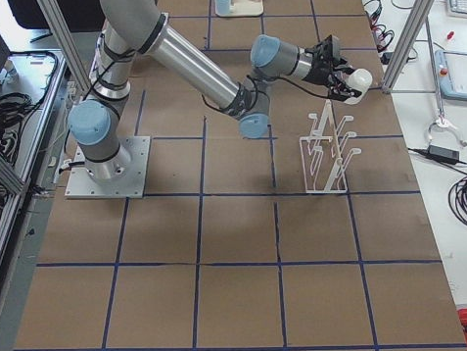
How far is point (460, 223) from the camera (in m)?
1.20
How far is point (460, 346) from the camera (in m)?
0.94
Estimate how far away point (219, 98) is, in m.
0.88
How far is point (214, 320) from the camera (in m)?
0.98
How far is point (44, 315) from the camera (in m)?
0.99
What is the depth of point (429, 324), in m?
0.97
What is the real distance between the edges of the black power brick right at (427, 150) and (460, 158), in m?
0.12
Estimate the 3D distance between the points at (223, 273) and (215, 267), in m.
0.03
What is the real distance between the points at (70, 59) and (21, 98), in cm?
132.3
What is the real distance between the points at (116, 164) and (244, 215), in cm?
44.2
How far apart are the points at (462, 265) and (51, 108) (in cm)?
234.6
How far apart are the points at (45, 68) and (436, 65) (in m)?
2.37
